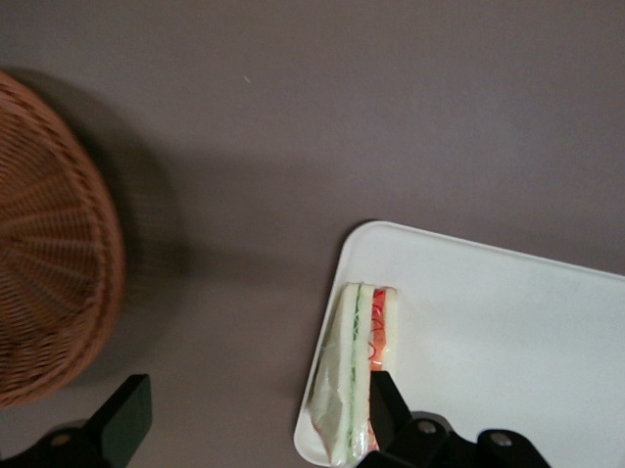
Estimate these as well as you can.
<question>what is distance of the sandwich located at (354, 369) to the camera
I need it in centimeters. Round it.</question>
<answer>Roughly 32 cm.</answer>
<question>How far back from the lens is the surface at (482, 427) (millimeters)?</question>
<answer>390 mm, roughly.</answer>
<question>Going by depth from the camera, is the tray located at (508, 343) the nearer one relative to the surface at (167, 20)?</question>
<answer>nope</answer>
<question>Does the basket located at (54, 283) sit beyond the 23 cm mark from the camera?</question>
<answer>yep</answer>
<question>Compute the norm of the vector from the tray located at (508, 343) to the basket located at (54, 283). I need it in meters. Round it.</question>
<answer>Around 0.43 m, point to point.</answer>
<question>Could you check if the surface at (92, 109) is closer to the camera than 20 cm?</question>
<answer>nope</answer>
